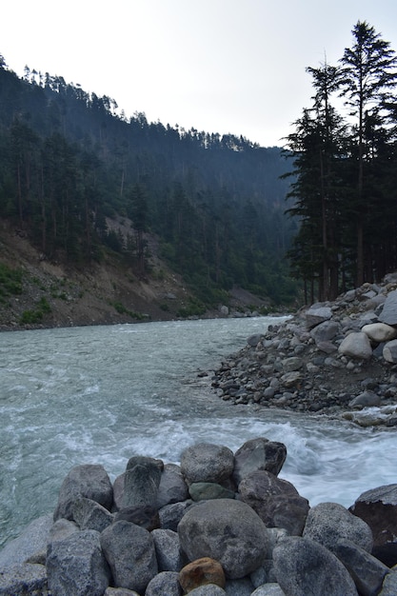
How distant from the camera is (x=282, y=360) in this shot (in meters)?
14.4

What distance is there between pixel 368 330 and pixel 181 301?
52088 millimetres

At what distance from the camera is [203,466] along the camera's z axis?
6000mm

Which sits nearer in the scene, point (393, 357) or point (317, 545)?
point (317, 545)

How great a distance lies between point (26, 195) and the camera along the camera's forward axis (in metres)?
58.7

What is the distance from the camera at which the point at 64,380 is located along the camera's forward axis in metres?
15.6

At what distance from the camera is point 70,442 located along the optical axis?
9.12 metres

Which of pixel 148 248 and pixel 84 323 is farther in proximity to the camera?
pixel 148 248

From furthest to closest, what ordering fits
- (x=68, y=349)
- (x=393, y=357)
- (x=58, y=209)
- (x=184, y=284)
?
(x=184, y=284) > (x=58, y=209) > (x=68, y=349) > (x=393, y=357)

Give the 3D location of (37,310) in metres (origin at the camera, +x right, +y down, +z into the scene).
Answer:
(-16.85, 1.35, 41.31)

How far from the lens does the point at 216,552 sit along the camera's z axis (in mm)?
4031

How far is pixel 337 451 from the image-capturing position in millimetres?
8328

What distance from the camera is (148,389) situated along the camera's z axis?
1422 centimetres

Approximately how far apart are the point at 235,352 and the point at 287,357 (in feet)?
21.7

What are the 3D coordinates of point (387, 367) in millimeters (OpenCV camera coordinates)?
(5712, 2120, 11953)

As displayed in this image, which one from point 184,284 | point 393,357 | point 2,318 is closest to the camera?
point 393,357

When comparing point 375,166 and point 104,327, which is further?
point 104,327

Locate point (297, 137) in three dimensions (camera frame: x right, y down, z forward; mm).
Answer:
(6773, -10974, 26984)

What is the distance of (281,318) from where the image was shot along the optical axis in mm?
58125

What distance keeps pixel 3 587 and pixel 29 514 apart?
2.62 metres

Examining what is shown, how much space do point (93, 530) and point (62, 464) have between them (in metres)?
3.73

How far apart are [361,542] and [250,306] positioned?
7331cm

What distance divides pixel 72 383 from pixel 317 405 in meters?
9.12
